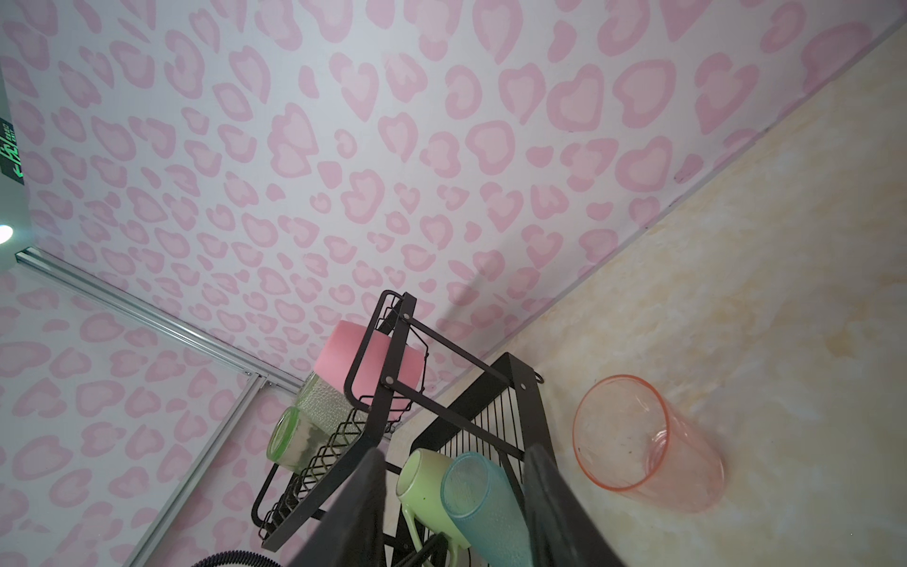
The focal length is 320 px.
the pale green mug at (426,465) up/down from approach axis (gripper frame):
Down 279 mm.
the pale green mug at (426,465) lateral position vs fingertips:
Left 27 mm.
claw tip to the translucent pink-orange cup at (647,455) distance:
301 mm.
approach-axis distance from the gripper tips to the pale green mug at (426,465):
198 mm.
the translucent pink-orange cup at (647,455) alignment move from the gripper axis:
Right 191 mm, then down 186 mm.
